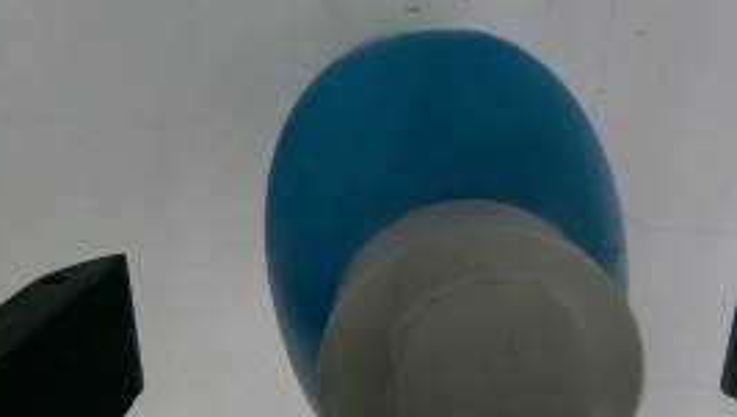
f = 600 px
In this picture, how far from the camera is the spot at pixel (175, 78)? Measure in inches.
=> 9.3 inches
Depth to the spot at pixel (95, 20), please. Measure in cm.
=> 23.2 centimetres
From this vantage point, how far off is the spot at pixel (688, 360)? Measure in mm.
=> 260 millimetres
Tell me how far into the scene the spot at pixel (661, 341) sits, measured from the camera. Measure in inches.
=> 10.1 inches
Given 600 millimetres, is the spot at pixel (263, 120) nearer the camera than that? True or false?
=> True
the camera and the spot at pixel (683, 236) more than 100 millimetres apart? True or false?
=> True
